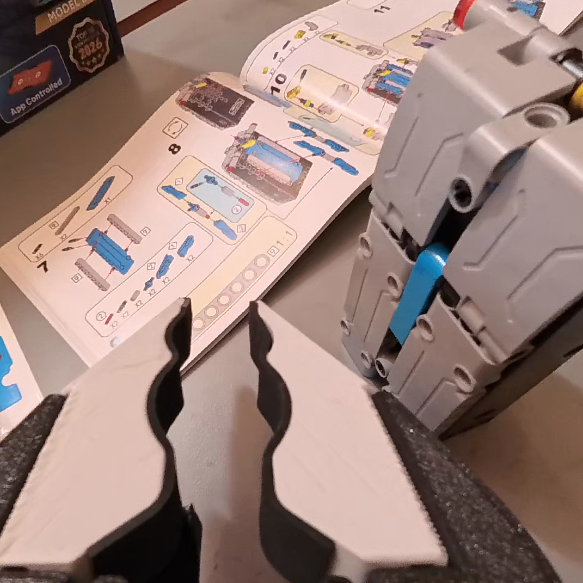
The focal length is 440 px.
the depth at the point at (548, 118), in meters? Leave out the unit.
0.091

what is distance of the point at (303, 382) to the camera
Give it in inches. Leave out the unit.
3.8

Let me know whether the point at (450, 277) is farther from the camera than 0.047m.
yes

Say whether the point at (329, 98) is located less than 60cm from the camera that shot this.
yes

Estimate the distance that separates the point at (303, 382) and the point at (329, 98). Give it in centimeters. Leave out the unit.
20.9

